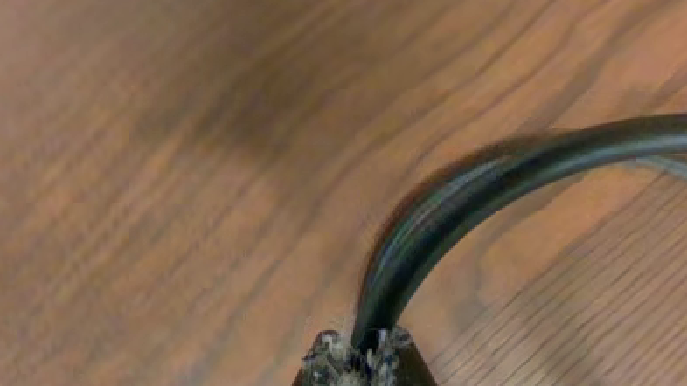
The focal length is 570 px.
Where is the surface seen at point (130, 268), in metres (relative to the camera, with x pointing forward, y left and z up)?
(0.207, 0.077, -0.027)

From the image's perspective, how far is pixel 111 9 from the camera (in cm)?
21.6

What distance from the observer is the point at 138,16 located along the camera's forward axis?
216 millimetres

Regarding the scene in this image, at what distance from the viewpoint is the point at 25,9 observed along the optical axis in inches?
8.54

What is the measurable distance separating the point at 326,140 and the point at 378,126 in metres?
0.02

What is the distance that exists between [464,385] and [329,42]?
0.440 feet

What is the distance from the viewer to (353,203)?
0.21 meters

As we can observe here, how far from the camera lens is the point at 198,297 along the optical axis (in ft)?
0.67

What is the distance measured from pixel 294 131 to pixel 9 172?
10.7 centimetres

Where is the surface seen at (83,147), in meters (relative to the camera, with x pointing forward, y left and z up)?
(0.211, 0.097, 0.017)

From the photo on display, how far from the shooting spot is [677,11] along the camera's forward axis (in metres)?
0.21

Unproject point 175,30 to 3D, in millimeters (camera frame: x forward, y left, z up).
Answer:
(215, 64, 62)

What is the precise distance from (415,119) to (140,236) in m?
0.11

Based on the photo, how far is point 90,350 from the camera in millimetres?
204

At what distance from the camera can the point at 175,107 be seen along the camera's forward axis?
212 mm

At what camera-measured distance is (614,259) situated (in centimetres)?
20.3

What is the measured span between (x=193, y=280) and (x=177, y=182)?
3.6 centimetres

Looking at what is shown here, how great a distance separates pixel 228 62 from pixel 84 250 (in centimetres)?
8.7
